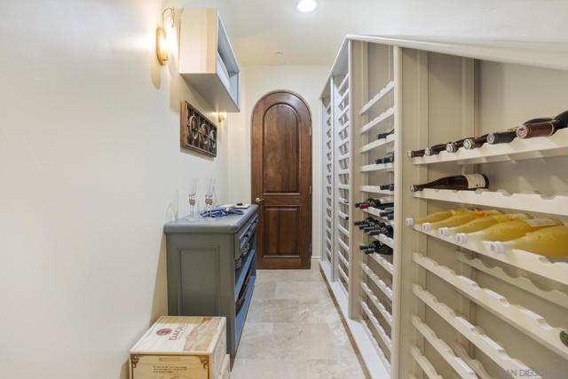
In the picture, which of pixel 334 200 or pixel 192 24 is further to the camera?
pixel 334 200

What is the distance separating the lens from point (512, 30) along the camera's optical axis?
35.1 inches

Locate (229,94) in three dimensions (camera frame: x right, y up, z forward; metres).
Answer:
(-0.45, 0.78, 2.15)

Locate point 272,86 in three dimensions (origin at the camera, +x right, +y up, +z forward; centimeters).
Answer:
(-15, 141, 360)

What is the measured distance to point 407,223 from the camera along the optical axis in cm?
116

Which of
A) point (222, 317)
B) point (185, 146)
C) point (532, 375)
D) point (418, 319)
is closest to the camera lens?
point (532, 375)

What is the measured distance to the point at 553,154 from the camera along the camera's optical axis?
0.70 meters

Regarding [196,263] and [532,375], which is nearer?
[532,375]

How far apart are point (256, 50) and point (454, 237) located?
3.20 metres

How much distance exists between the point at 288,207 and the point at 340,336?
72.7 inches

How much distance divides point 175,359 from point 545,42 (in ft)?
5.38

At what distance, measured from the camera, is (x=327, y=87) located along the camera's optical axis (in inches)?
123

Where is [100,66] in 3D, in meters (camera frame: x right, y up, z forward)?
(-0.70, 0.47, 1.00)

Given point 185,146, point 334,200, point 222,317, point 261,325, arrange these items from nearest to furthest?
point 222,317
point 185,146
point 261,325
point 334,200

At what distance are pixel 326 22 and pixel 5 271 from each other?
3.16 meters

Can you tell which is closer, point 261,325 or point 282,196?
point 261,325

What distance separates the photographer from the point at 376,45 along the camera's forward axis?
6.13ft

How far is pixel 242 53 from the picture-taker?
334 centimetres

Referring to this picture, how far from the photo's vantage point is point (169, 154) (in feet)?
5.32

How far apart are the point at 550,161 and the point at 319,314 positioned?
6.61 feet

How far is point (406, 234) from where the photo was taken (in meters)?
1.21

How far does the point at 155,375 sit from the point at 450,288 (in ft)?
4.35

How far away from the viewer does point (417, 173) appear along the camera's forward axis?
122cm
